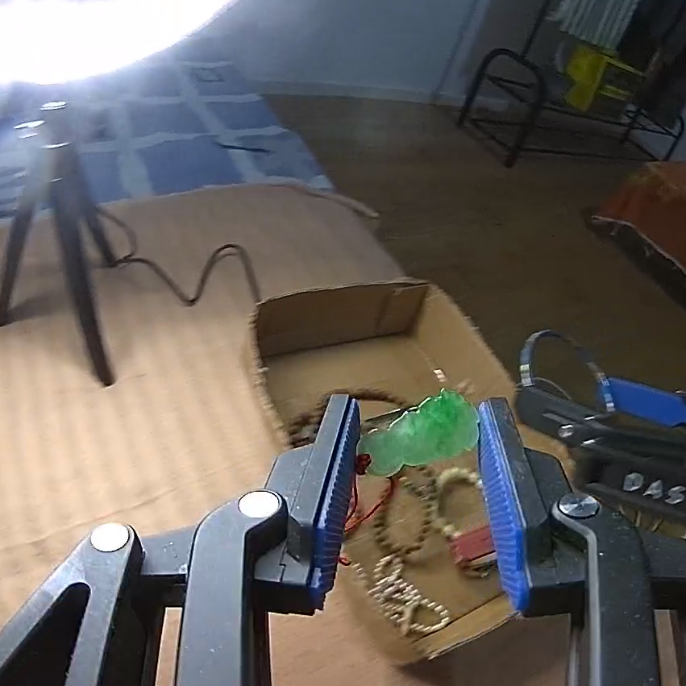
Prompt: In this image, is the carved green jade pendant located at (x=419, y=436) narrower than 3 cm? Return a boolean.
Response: true

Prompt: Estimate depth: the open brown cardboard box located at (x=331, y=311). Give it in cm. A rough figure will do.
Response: 39 cm from the camera.

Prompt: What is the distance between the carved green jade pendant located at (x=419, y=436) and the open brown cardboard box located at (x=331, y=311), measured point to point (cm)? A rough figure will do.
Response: It comes to 28 cm.

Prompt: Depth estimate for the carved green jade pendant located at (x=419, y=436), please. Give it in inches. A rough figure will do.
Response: 5 in or so.

